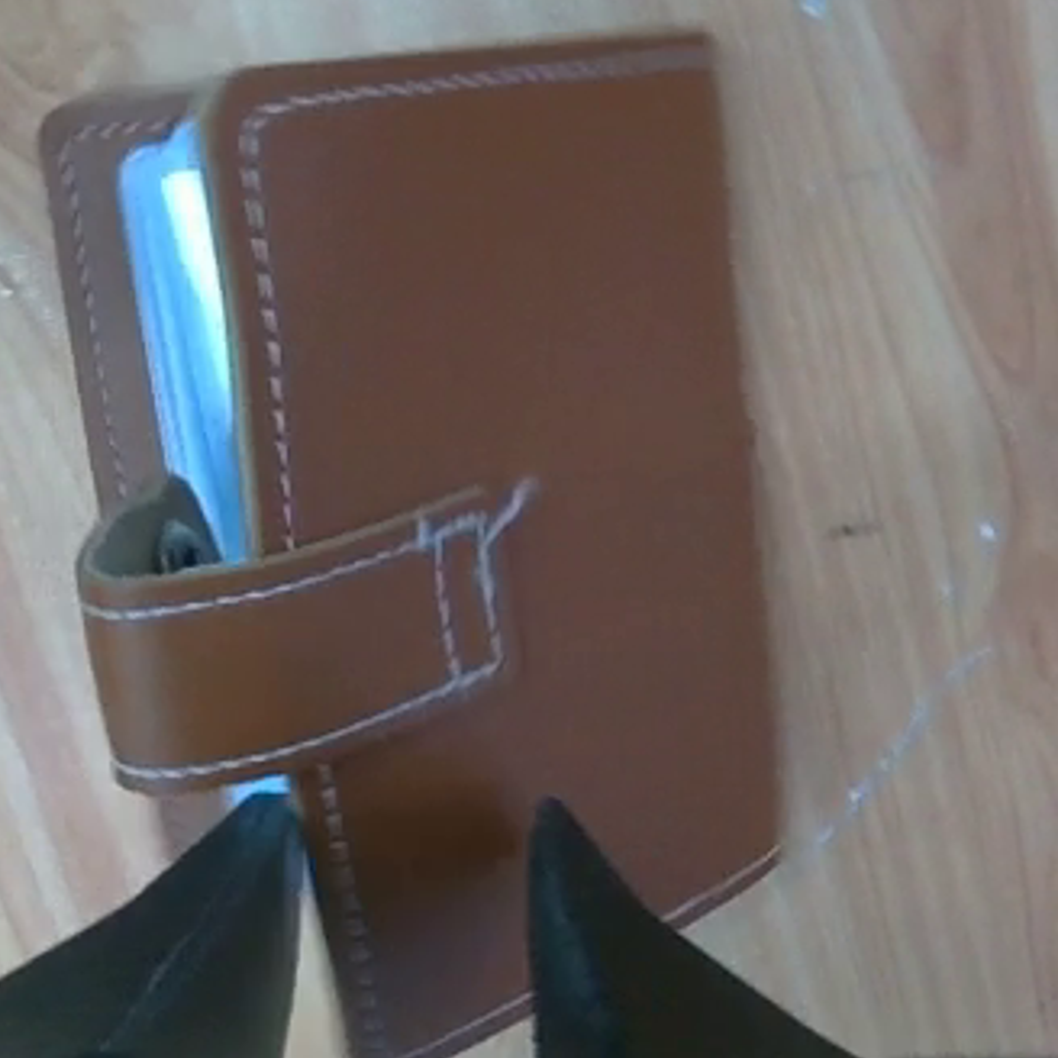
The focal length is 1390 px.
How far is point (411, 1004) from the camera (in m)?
0.141
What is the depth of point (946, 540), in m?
0.181
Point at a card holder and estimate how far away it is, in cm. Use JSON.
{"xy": [466, 637], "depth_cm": 13.8}
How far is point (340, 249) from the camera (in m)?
0.125
